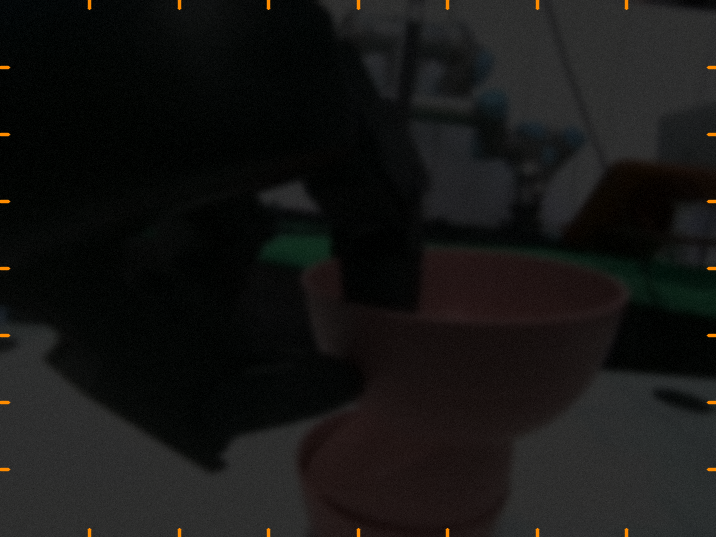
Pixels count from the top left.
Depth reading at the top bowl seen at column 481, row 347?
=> 12.0 cm.
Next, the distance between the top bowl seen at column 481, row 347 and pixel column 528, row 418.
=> 3.5 cm.
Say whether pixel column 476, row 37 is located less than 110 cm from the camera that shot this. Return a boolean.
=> False
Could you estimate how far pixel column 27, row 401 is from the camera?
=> 37.6 cm.
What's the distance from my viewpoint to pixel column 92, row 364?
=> 7.9 cm.
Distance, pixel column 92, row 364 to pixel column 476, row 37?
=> 217.6 cm.
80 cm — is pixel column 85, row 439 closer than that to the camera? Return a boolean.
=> True
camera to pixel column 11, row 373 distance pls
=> 42.1 cm.
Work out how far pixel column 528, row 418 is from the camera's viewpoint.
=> 13.6 cm.
